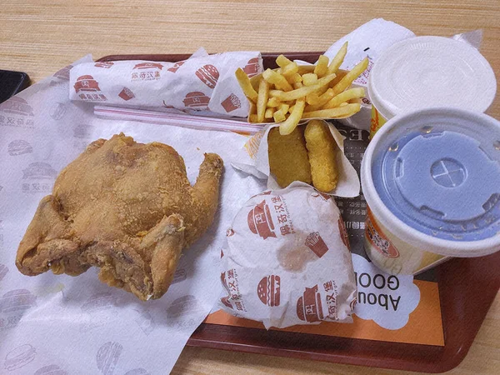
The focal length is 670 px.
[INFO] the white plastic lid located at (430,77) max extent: 9 centimeters.
